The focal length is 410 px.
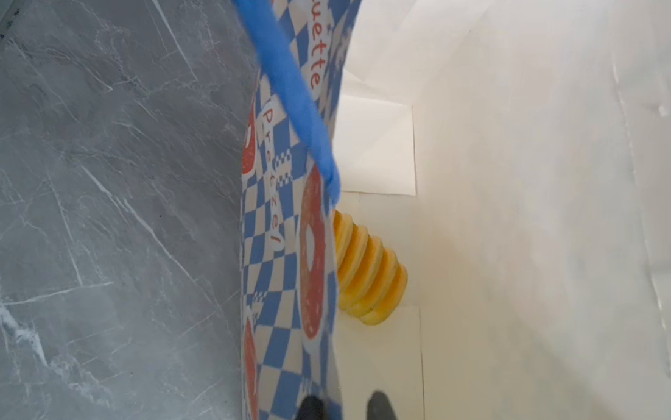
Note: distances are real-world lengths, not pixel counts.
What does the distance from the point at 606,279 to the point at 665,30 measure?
10.1 centimetres

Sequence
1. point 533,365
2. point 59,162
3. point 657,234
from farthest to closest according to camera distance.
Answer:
point 59,162 > point 533,365 > point 657,234

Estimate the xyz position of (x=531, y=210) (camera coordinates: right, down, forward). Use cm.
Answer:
(11.3, 0.0, 23.3)

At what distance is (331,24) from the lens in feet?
0.351

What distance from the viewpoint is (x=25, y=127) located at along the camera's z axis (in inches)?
12.78

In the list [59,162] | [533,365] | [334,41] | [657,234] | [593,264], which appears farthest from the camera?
[59,162]

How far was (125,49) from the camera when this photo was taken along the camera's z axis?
1.171 feet

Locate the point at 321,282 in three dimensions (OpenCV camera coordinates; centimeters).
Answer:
(-0.3, 1.5, 9.4)

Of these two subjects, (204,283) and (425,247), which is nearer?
(204,283)

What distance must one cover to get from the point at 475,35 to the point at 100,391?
1.166 ft

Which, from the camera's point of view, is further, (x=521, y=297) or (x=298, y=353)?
(x=521, y=297)

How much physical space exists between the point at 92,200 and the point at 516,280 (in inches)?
12.32

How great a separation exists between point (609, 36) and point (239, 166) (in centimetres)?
27.9

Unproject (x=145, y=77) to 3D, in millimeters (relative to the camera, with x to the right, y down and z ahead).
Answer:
(-165, -109, 356)

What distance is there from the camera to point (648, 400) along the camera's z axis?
16.4 cm

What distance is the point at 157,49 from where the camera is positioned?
364 millimetres

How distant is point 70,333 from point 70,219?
0.078m

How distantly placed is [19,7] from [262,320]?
1.208 feet

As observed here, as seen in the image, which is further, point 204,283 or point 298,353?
point 204,283

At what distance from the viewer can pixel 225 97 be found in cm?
37.0

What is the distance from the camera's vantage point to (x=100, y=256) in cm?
31.9

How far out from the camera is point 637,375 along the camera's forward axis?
0.554ft

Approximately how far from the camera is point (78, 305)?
1.017ft
